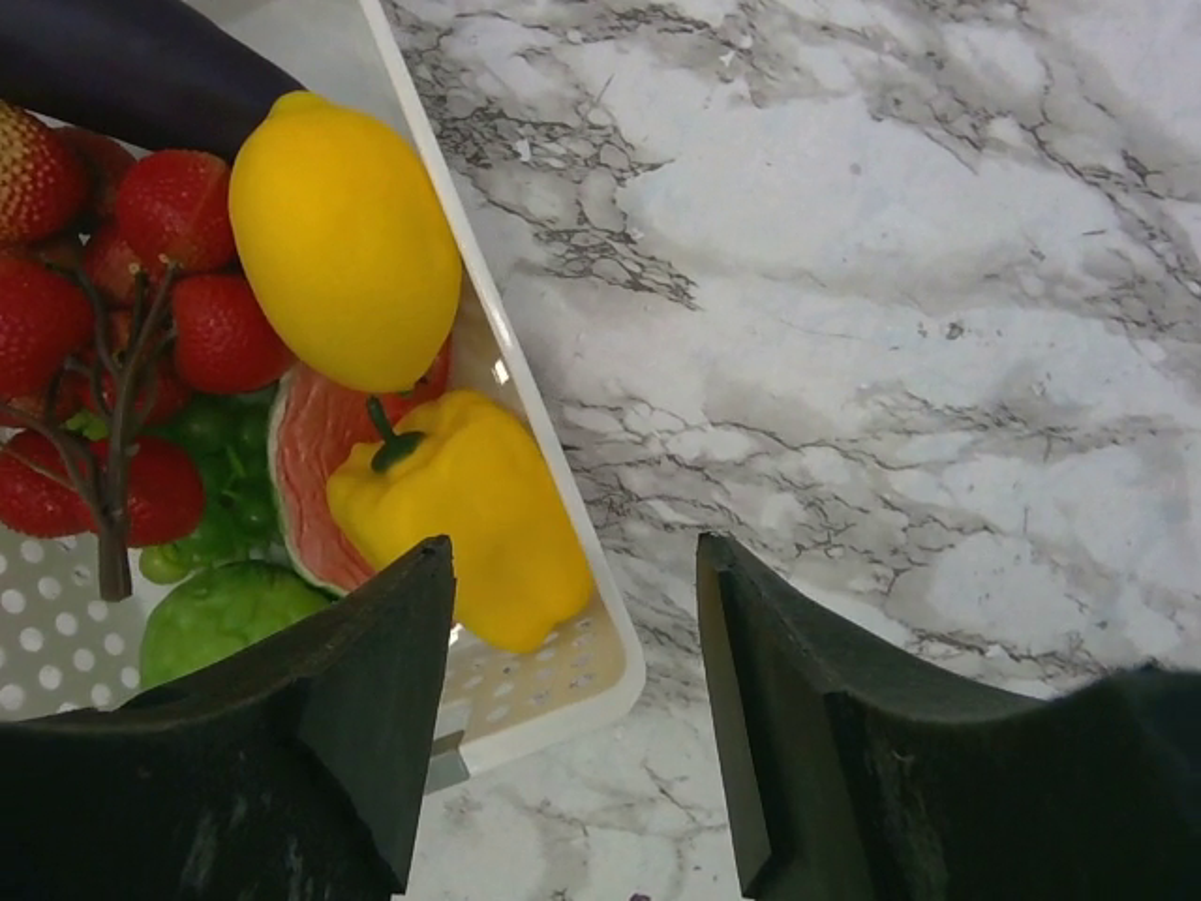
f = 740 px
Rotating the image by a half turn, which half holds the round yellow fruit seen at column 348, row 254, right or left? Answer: Right
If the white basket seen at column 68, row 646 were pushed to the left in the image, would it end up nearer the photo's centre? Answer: No
